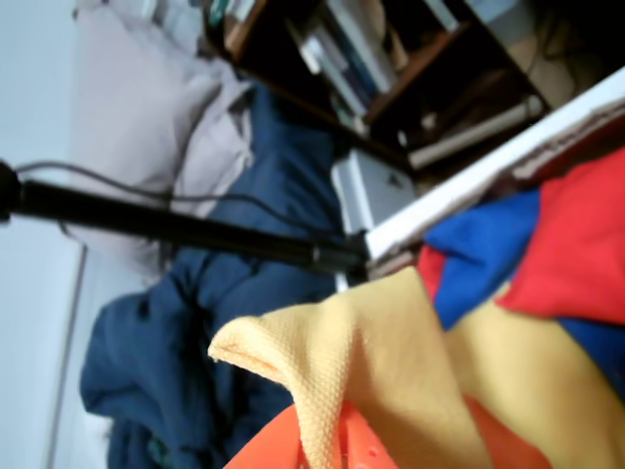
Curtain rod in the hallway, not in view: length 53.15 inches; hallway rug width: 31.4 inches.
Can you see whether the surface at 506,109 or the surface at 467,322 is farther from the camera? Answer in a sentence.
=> The surface at 506,109 is the more distant one.
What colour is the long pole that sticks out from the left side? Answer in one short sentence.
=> The pole is black.
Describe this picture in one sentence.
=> An orange gripper holds a yellow cloth near a pile of red, blue and yellow fabric, with a black pole, dark blue bedding, grey pillows and a bookcase behind.
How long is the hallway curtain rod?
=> 53.15 inches
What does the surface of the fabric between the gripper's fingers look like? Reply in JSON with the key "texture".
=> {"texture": "fine woven or knitted"}
